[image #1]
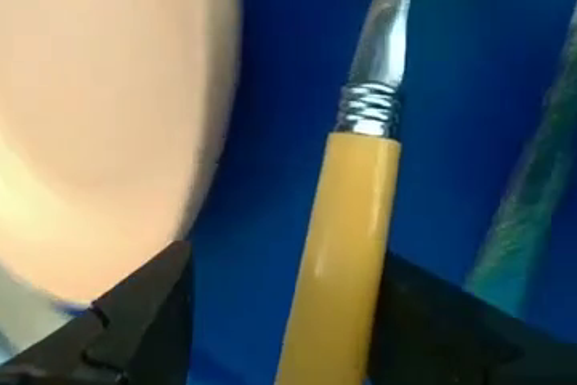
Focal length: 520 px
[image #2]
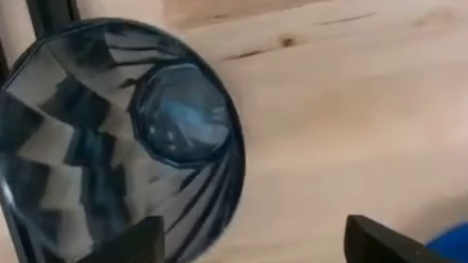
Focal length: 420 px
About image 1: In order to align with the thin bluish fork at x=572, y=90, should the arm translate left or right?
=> Right, judging by the image.
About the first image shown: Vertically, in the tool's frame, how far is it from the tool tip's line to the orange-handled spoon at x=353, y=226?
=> 0.7 in up.
